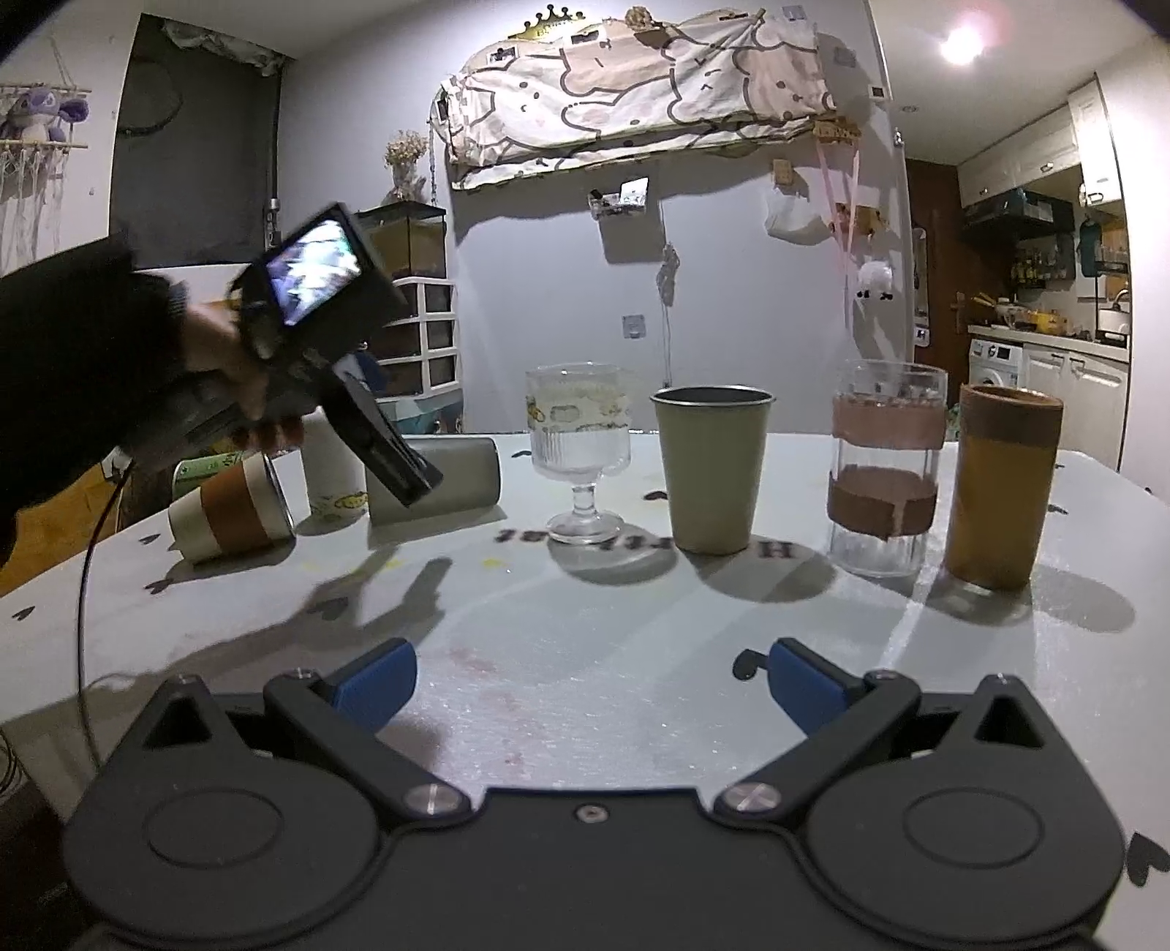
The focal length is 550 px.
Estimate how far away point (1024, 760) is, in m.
0.05
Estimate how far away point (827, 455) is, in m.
0.57
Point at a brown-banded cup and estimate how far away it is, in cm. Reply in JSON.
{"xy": [230, 505], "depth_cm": 36.3}
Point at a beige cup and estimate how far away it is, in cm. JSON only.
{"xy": [713, 468], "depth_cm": 33.3}
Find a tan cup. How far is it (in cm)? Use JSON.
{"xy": [1005, 486], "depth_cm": 25.5}
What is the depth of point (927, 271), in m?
2.54
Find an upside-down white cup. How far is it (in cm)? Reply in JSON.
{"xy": [333, 475], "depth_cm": 44.9}
